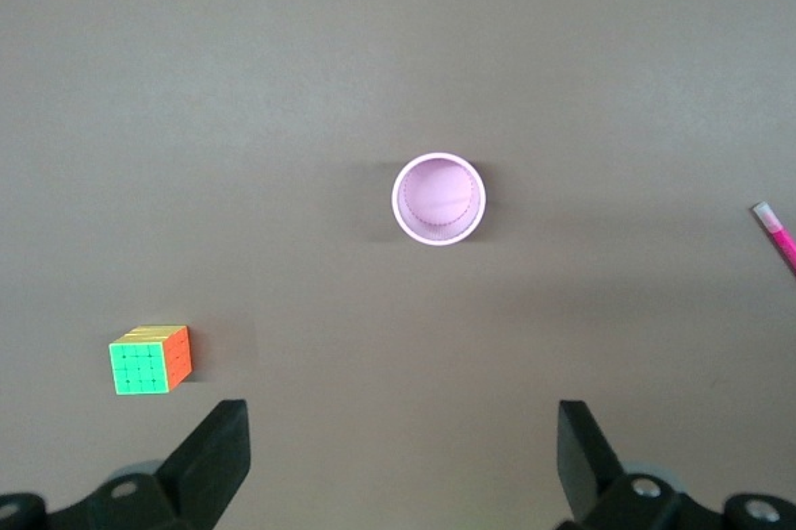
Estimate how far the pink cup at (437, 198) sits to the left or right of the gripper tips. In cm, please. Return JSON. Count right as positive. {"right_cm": 1.1}
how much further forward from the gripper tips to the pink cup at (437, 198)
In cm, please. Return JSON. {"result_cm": 44.3}
